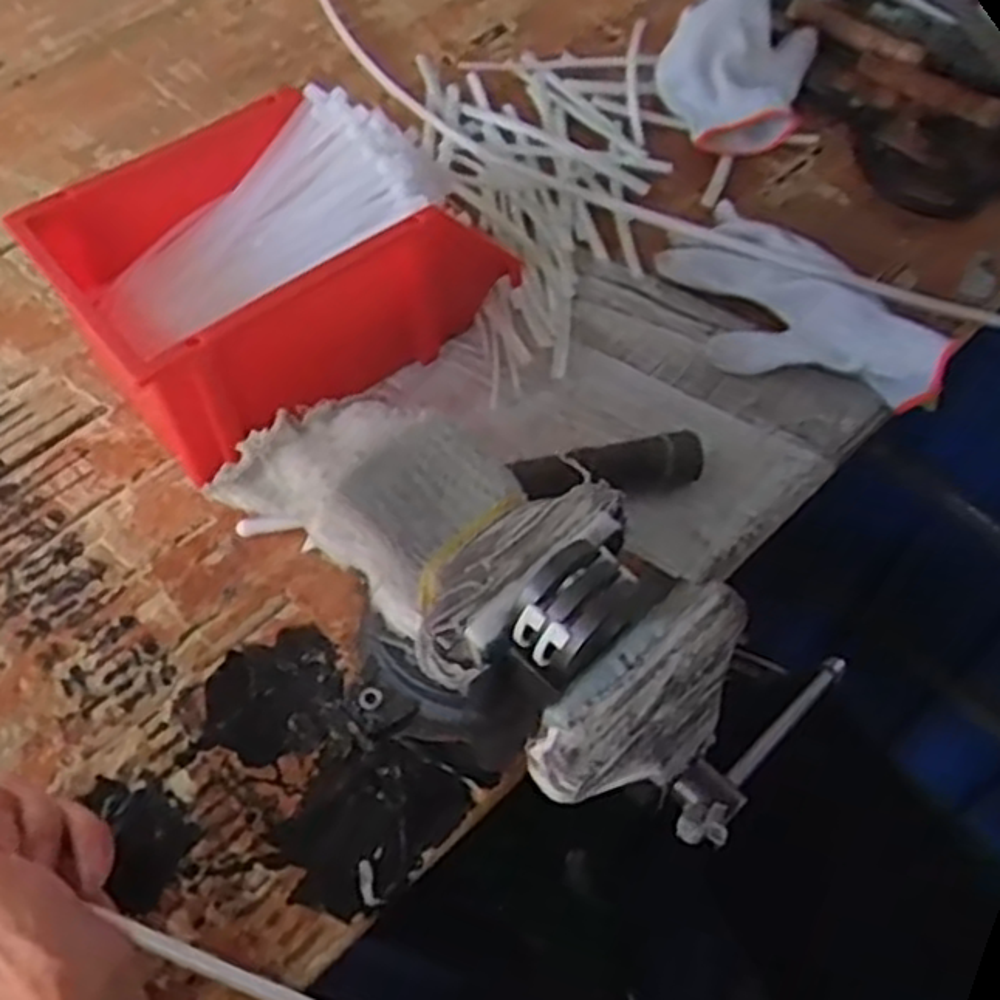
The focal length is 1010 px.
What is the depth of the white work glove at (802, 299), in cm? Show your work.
Endpoints: (656, 256), (940, 387)
Real span: about 20.3 cm
Apparent span = sqrt((940 - 656)^2 + (387 - 256)^2) = 313 px
Depth = focal length * real span / apparent span = 1010 * 20.3 / 313 = 65.5 cm
